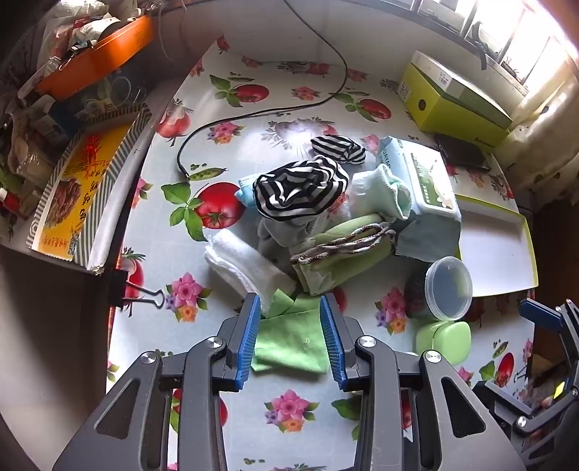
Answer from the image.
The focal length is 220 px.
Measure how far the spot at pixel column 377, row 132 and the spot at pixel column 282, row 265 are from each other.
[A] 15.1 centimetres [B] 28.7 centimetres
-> B
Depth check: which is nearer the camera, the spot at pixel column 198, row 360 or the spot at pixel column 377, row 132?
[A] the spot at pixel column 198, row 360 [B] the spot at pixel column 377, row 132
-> A
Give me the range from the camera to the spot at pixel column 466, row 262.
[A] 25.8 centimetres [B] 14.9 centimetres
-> A
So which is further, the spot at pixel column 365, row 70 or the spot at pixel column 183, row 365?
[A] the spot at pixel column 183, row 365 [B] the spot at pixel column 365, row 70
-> B
